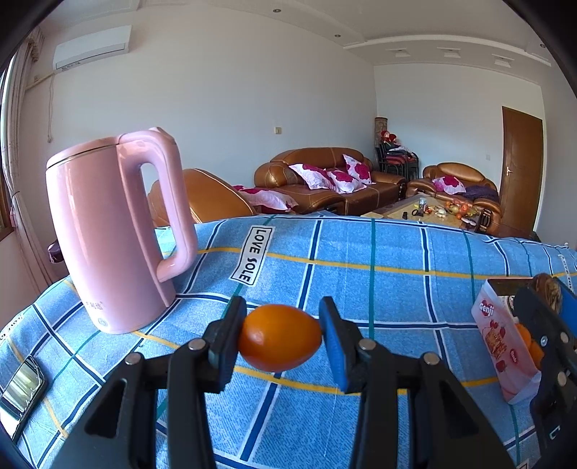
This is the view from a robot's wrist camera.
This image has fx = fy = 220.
please estimate depth for the blue checked cloth located at x=379, y=285
A rough figure will do.
10 inches

Could you check if the smooth oval orange fruit located at x=280, y=338 is closer to the camera than 6.1 inches?
yes

Is point x=258, y=434 farther from the camera than point x=386, y=87?
no

In this picture, how far from the camera is point x=204, y=85? A rough figure will do.
67 inches

Depth order question: does point x=272, y=263 come after point x=429, y=161 going away from the camera?
no

